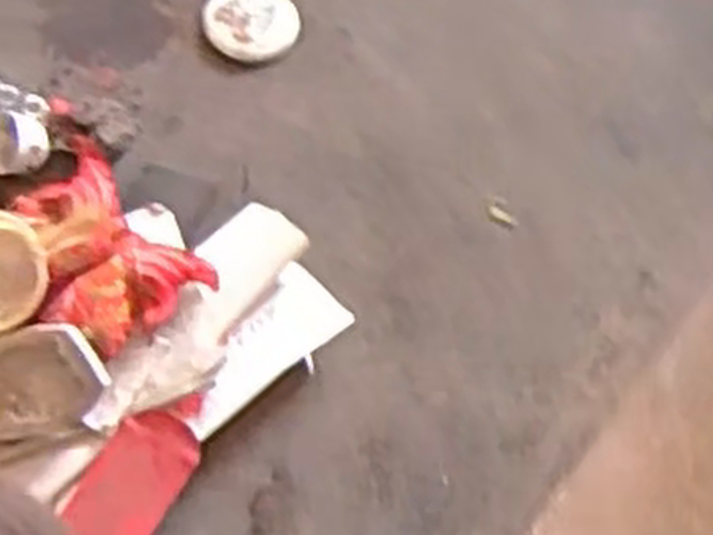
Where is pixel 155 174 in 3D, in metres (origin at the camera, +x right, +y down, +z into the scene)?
(-0.230, -0.107, 1.444)

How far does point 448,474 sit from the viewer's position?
1319 mm

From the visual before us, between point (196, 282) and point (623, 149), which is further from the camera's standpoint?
point (623, 149)

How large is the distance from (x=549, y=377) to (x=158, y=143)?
535 mm

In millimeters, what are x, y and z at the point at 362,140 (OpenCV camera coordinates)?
(10, -157, 1505)

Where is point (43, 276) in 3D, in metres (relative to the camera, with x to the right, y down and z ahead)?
(-0.318, 0.010, 1.280)

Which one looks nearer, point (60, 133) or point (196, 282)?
point (196, 282)

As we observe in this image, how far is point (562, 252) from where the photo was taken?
4.731 feet

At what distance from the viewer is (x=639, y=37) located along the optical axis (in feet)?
5.228

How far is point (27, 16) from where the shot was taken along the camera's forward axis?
1548mm

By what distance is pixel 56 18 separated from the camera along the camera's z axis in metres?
1.544

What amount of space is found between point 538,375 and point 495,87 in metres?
0.405

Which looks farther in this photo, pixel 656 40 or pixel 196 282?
pixel 656 40

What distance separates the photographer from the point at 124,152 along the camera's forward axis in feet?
4.753

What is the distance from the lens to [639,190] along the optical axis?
1490mm

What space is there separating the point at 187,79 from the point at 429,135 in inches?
11.92

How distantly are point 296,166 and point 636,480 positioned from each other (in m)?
1.003

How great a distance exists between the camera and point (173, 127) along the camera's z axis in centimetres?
147.9

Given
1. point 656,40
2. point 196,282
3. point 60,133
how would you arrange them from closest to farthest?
point 196,282 → point 60,133 → point 656,40

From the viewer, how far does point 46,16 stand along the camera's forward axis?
1.545m

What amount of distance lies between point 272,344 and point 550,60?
548mm

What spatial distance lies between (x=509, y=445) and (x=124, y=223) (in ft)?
1.585

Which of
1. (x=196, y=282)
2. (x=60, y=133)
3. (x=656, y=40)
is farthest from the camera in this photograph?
(x=656, y=40)
